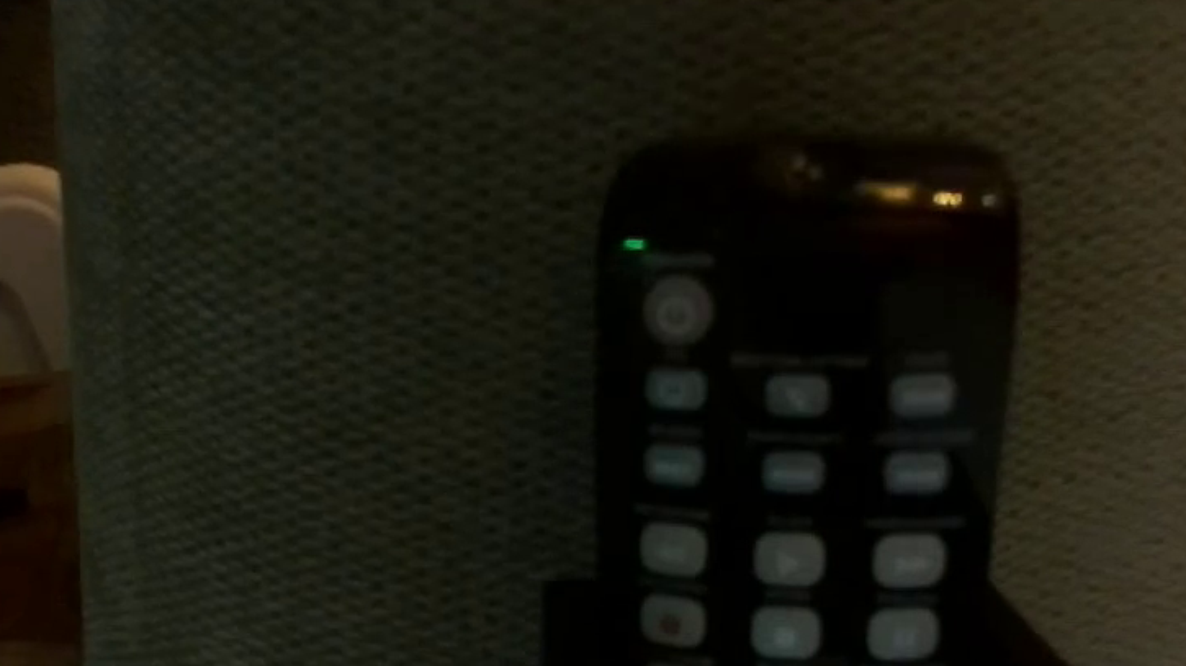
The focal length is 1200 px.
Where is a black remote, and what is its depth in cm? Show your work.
Location: (797, 513)
Edge pixels: (597, 516), (990, 540)
Size in pixels = √((990 − 597)² + (540 − 516)²) = 394 px
True size ≈ 4.9 cm
Depth = focal length × true size ÷ size in pixels = 1200 × 4.9 ÷ 394 = 14.9 cm
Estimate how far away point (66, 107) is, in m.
0.206
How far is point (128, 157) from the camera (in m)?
0.190
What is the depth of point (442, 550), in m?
0.191
